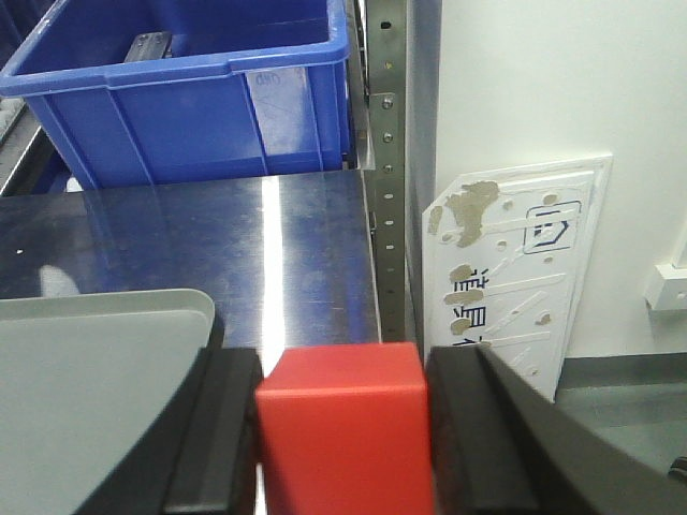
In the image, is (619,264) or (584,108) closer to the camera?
(584,108)

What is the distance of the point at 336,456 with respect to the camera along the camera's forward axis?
0.102 m

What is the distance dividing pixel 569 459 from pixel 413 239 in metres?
0.914

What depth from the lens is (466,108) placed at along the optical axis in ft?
2.574

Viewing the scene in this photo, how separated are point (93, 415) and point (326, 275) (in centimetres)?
19.8

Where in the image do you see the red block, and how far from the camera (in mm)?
(341, 402), 98 mm

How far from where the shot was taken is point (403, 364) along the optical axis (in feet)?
0.365

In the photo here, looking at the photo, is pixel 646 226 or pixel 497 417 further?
pixel 646 226

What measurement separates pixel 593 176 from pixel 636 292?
31.2 centimetres

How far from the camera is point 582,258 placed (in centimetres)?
95.2

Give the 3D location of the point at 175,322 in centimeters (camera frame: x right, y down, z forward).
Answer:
(-13.1, 6.4, 41.7)

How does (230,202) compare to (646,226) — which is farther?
(646,226)

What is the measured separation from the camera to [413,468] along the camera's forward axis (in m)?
0.101

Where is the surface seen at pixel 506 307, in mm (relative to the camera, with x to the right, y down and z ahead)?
(301, 126, 996)

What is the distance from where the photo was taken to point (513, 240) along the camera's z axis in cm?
91.1

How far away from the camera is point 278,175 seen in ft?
1.921

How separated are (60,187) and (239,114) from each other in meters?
0.306

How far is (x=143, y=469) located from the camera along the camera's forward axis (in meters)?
0.078
